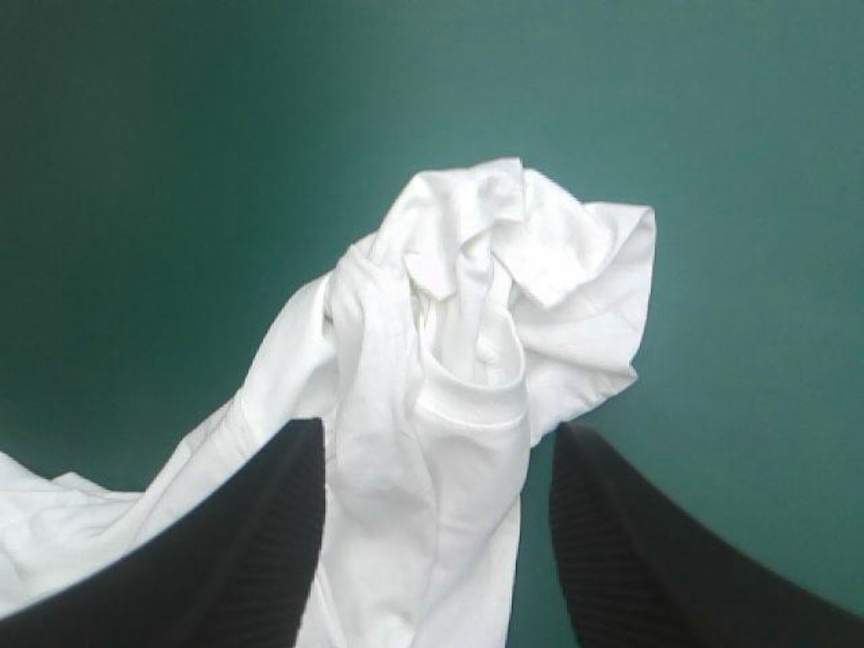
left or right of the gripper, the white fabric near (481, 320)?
Compared with the jaws, the white fabric near (481, 320) is off to the right.
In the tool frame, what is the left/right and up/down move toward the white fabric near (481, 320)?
The in-plane displacement from the gripper axis to the white fabric near (481, 320) amounts to 0.9in right and 2.1in down.
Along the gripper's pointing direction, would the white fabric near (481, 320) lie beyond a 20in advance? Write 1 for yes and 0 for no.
0
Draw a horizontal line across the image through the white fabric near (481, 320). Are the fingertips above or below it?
The fingertips appear below the white fabric near (481, 320) in the image.
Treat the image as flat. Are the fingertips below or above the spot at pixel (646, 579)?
In the image, the fingertips are above the spot at pixel (646, 579).
